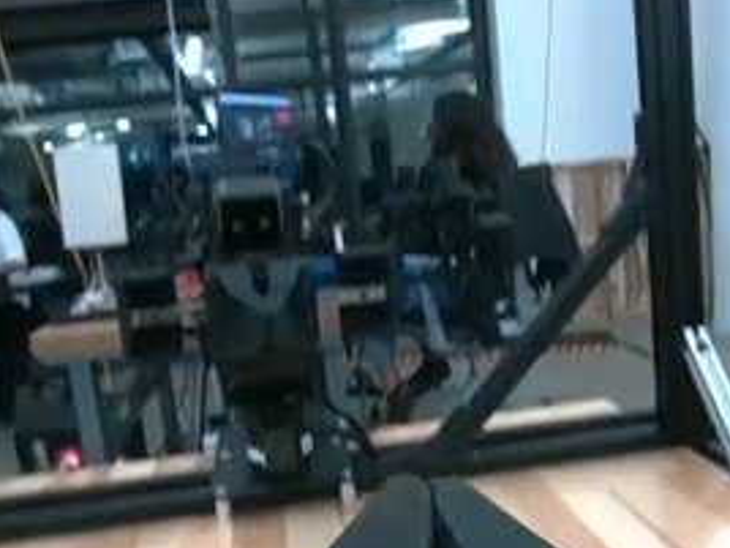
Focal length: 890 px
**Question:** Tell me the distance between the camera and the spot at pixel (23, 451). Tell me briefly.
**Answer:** Roughly 2.55 metres.

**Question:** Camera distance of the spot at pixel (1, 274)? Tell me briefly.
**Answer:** Approximately 3.64 metres.

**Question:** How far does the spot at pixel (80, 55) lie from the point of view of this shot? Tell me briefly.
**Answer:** The camera is 4.07 metres from the spot at pixel (80, 55).

